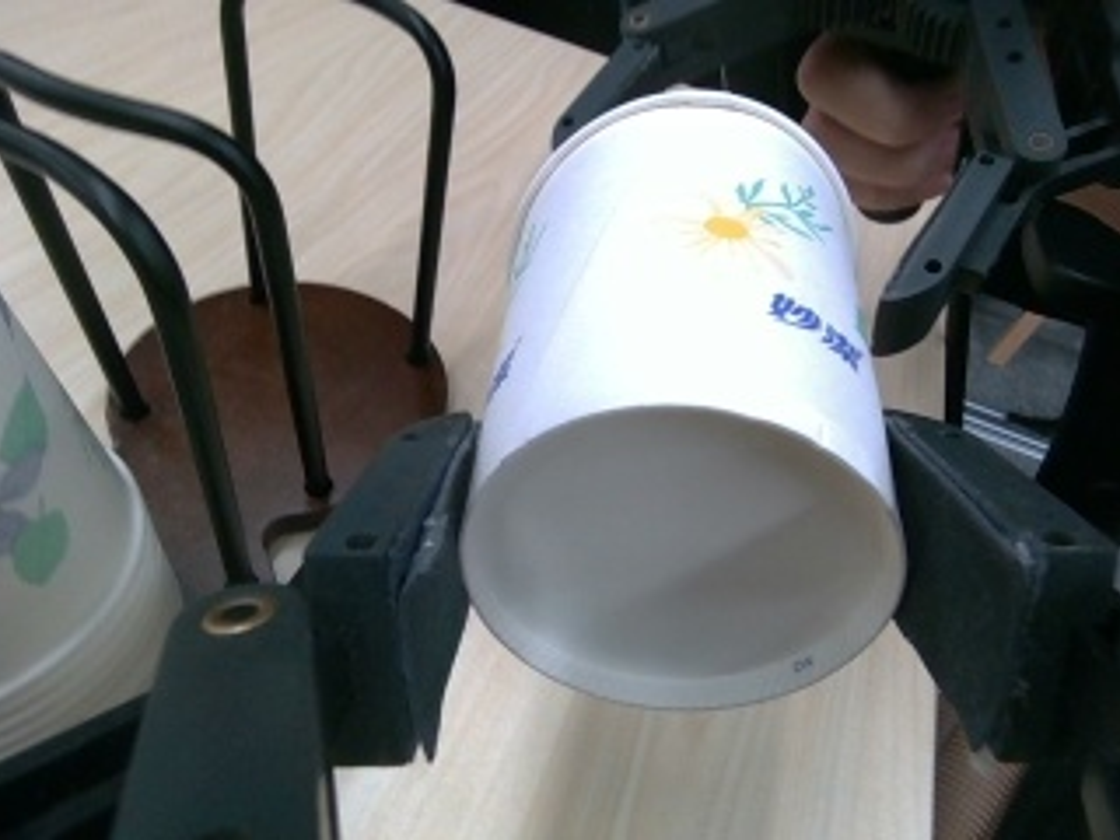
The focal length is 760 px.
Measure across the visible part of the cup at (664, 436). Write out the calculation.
Real size: about 8.8 cm
Opposite edges: (616, 110), (705, 706)
Apparent size = sqrt((705 - 616)^2 + (706 - 110)^2) = 603 px
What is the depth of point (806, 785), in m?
0.21
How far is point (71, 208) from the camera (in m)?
0.31
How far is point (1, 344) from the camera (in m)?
0.12
